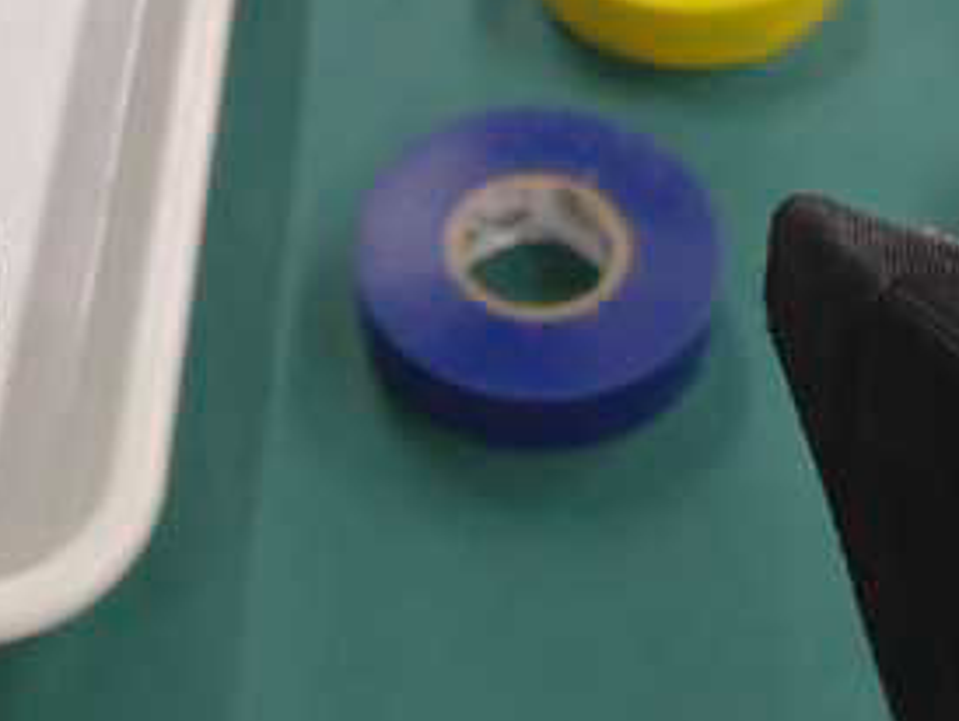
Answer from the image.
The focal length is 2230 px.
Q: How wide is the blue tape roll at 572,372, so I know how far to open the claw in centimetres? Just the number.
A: 7.1
